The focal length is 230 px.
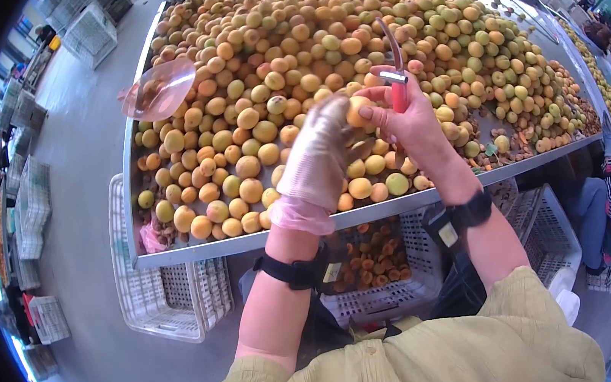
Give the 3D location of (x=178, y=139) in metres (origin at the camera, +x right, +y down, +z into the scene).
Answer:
(-0.258, -0.101, 0.413)

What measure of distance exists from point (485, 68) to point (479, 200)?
50.5cm

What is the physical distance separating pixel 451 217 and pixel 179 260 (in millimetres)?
448

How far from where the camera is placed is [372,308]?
22.35 inches

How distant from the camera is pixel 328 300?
2.283 feet

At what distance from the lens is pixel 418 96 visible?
235 mm

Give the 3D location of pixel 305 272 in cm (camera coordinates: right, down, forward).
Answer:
(-0.1, 8.9, 24.5)

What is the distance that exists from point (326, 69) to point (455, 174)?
360mm

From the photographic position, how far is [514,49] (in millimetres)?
374

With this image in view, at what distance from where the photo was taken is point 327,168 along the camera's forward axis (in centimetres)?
24.1

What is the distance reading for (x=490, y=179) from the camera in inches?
15.46

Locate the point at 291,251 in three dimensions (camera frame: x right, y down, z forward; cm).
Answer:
(-1.6, 6.4, 24.1)

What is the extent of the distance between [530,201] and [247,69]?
105.5 cm

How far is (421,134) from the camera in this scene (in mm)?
228

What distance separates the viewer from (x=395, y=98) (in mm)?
240

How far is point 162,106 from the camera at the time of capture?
424 mm

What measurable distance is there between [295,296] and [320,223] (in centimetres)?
9.2

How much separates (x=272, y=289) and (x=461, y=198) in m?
0.248
